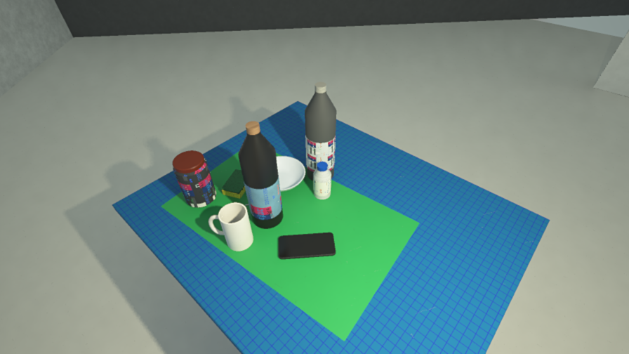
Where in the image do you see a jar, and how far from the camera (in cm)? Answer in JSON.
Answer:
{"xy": [194, 178], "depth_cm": 87.4}

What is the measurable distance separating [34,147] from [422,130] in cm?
267.3

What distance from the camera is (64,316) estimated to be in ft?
4.495

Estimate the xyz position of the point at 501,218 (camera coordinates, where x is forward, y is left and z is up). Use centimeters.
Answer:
(91.5, -52.5, -11.5)

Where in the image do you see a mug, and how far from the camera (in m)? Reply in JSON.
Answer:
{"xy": [235, 231], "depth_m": 0.788}

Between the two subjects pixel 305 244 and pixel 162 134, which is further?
pixel 162 134

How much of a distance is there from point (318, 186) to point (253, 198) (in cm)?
20.6

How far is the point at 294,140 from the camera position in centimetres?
118.6

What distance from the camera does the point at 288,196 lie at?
98.4 cm

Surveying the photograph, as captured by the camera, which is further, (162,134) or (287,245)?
(162,134)

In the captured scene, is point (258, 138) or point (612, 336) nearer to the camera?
point (258, 138)

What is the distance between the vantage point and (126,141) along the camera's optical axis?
2.256 m

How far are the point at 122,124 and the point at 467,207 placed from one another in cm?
241.5

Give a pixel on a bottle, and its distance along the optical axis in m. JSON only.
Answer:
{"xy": [320, 130], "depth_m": 0.891}

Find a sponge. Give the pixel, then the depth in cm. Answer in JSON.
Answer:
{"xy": [234, 185], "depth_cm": 98.3}

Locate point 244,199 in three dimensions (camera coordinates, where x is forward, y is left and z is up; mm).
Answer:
(975, 209, -68)

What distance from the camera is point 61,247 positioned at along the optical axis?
1.622 meters

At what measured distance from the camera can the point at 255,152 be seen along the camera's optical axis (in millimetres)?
729

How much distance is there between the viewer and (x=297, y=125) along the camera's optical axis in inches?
49.50

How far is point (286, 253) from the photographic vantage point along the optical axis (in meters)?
0.827

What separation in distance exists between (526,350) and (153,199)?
1.459m
